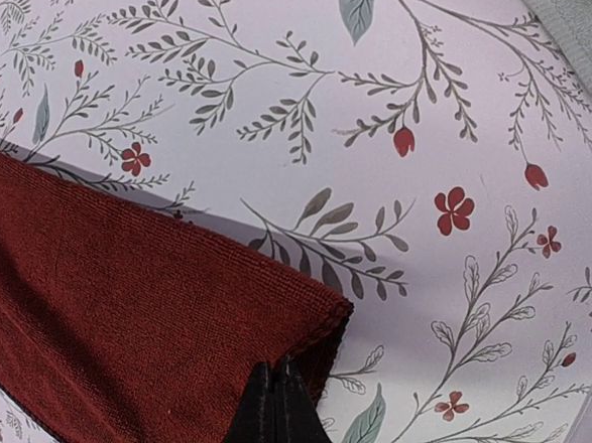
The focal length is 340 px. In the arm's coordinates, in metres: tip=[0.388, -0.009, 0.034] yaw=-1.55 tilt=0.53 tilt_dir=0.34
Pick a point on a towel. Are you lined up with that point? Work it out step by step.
Towel: at (122, 319)
Spot straight below the gripper: (286, 348)
Offset right in the picture: about -0.069 m
Offset up in the picture: about 0.004 m
Picture right, in the arm's axes = (cos(yaw), sin(yaw)) = (cos(-1.55), sin(-1.55)) = (0.021, -1.000)
Picture up, in the arm's axes = (-sin(yaw), cos(yaw)) = (1.000, 0.021)
Move = offset right * picture right + offset up * picture up = -0.069 * (0.021, -1.000) + 0.004 * (1.000, 0.021) = (0.003, 0.069) m
New position = tip + move = (0.388, -0.009) + (0.003, 0.069) = (0.391, 0.060) m
Length of the move = sqrt(0.003^2 + 0.069^2) = 0.069 m
Lined up (within 0.02 m)? 0.069 >= 0.02, so no
